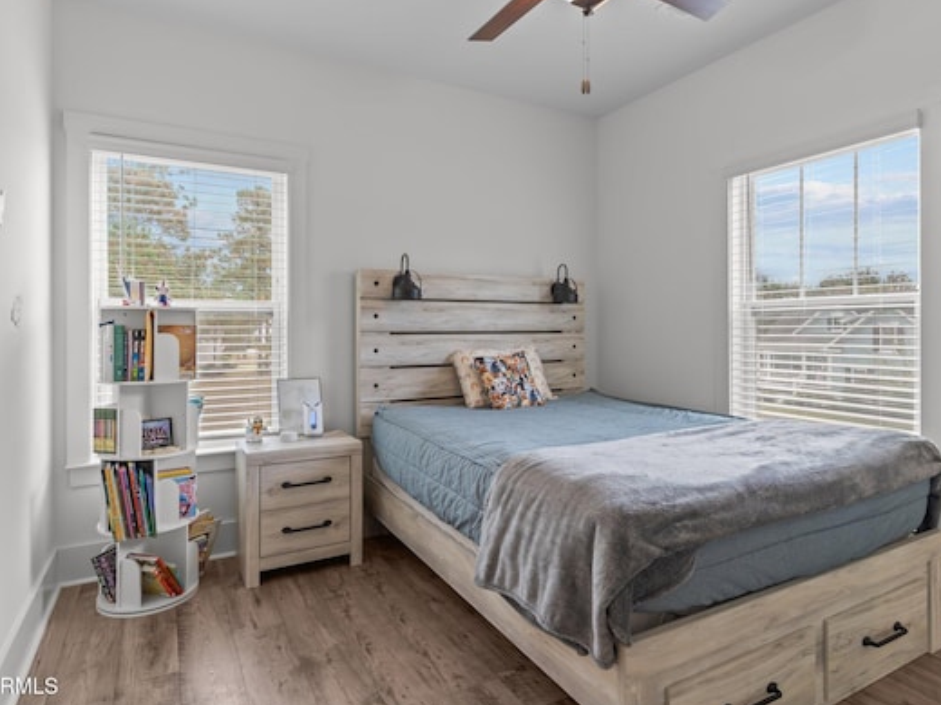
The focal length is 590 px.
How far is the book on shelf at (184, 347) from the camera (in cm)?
263.9
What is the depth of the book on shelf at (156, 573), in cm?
257.0
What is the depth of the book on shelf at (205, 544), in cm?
286.1
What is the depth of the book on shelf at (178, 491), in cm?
264.6
